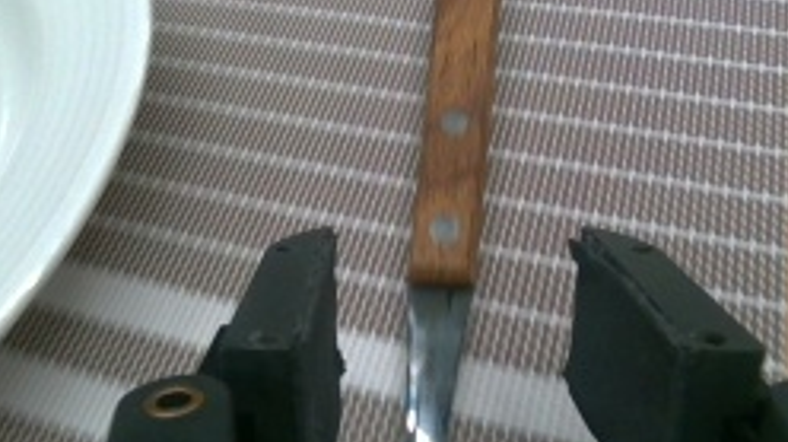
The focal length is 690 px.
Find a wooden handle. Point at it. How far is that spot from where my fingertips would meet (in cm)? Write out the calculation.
Where the fingertips would meet: pixel (450, 287), depth ≈ 11.2 cm
Wooden handle: pixel (459, 93), depth ≈ 15.4 cm
Forward = object depth - fingertip depth = 15.4 - 11.2 = 4.2 cm
Right of the fingertips ≈ 0.5 cm
Down from the fingertips ≈ -4.1 cm
Straight-line distance = √(forward² + right² + down²) = √(4.2² + 0.5² + (-4.1)²) = 5.9 cm
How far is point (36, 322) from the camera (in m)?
0.148
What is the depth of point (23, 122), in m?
0.145
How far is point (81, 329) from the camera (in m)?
0.146
